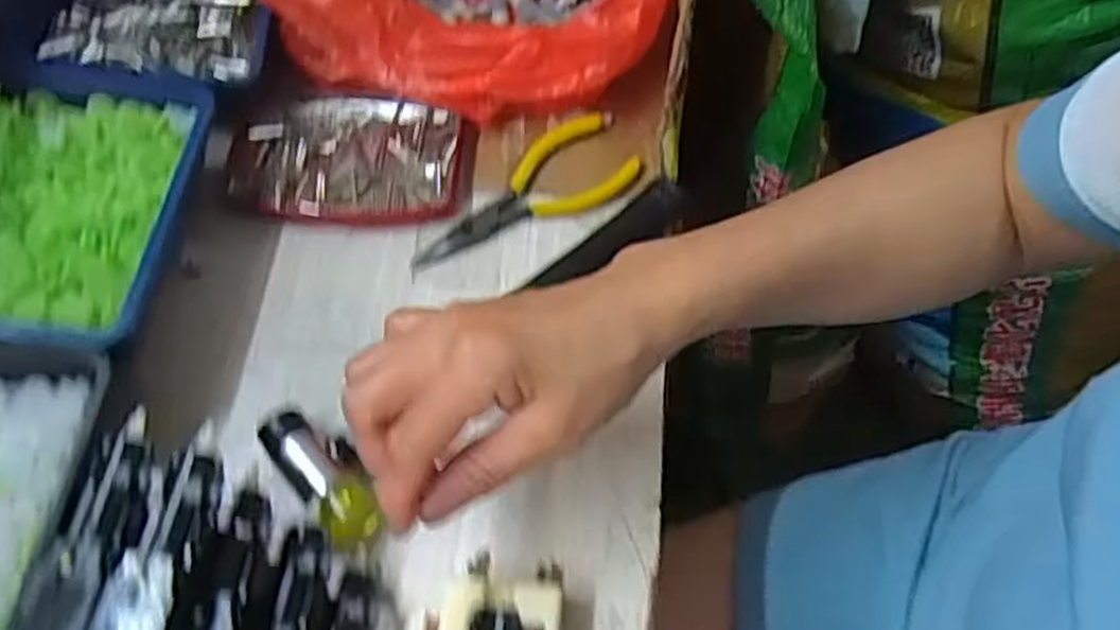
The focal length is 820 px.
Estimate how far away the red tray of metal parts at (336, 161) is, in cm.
44.2
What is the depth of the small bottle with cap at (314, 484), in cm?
35.2
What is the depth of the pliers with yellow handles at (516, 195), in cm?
42.6
